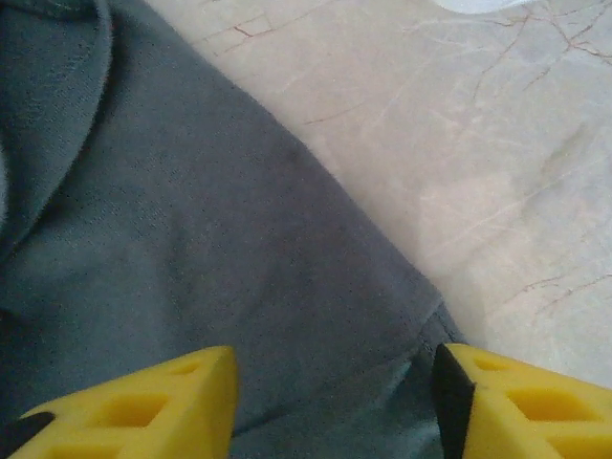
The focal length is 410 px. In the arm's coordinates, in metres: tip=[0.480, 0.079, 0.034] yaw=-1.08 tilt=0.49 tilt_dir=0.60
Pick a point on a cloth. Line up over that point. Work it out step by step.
Cloth: pixel (173, 227)
Where the gripper would land: (339, 350)
Error right in the image ≈ -0.043 m
Error up in the image ≈ 0.031 m
Image right, in the arm's axes = (cos(yaw), sin(yaw)) = (cos(-1.08), sin(-1.08)) = (0.471, -0.882)
Image up, in the arm's axes = (-sin(yaw), cos(yaw)) = (0.882, 0.471)
Move = error right · image right + error up · image up = -0.043 · (0.471, -0.882) + 0.031 · (0.882, 0.471) = (0.007, 0.053) m
Goal = tip + move = (0.480, 0.079) + (0.007, 0.053) = (0.487, 0.132) m
Length of the move = √(0.007² + 0.053²) = 0.053 m
Lined up before moving (within 0.02 m)? 0.053 ≥ 0.02, so no
